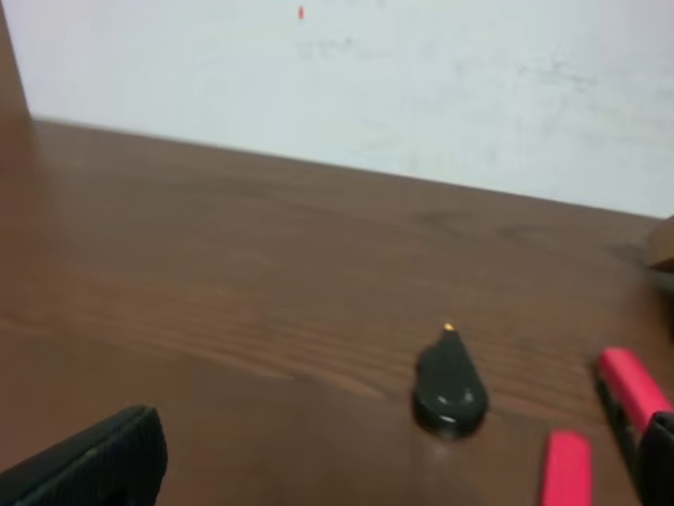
Input: Can you tell me which is farther away, pixel 409,408 or pixel 543,62?
Output: Pixel 543,62
Input: How far into the scene is pixel 363,86, counting from the camera?
Output: Roughly 58 centimetres
Input: Between pixel 324,118 and pixel 363,86, what's the distance?
Output: Roughly 6 centimetres
Input: Pixel 671,122 vs pixel 146,134, which is nearer the lens?
Output: Pixel 671,122
Input: At what distance from the camera does pixel 324,118 appear?
Output: Roughly 61 centimetres
Input: Depth reading at pixel 57,83?
Output: Roughly 67 centimetres
